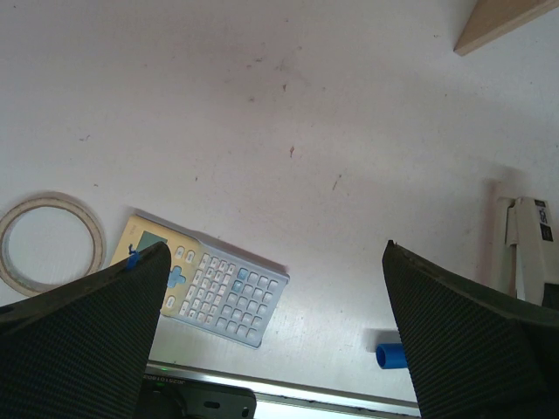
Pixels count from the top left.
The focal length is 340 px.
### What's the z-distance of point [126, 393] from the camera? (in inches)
About 4.2 inches from the camera.

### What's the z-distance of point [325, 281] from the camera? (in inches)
About 14.1 inches from the camera.

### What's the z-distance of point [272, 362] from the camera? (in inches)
About 14.0 inches from the camera.

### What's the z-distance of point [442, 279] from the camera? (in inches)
About 4.0 inches from the camera.

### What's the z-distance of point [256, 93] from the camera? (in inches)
About 13.1 inches from the camera.

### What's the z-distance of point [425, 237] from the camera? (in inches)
About 14.7 inches from the camera.

